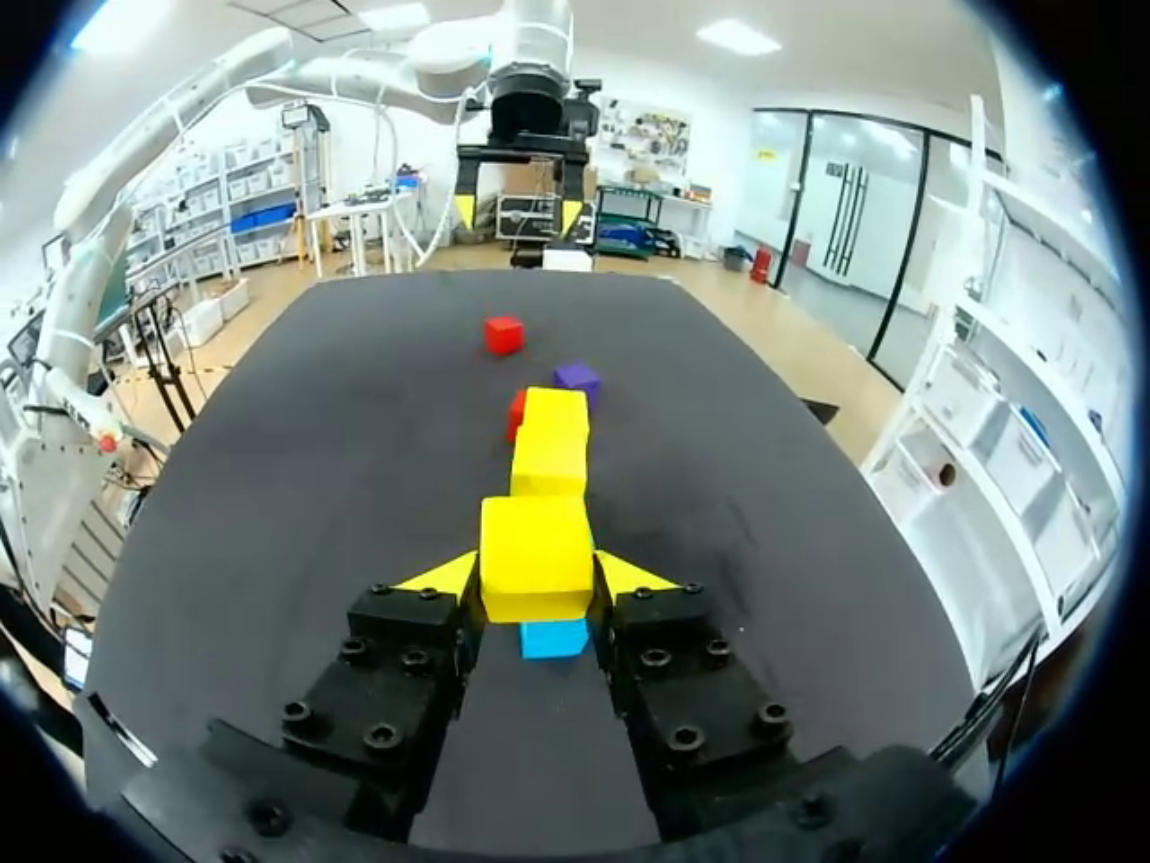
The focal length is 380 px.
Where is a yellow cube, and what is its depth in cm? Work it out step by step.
Location: (536, 570)
Endpoints: (480, 560), (592, 560)
Apparent size = 592 - 480 = 112 px
True size: about 3.0 cm
Distance = focal length * true size / apparent size = 380 * 3.0 / 112 = 10.2 cm
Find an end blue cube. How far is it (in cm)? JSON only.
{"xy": [561, 639], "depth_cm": 15.7}
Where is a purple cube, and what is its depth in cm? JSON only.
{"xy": [577, 376], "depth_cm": 31.8}
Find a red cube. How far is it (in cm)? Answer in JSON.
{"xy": [505, 333], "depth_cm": 38.4}
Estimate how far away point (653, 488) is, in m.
0.27
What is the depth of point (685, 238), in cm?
411.4
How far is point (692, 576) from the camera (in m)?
0.21
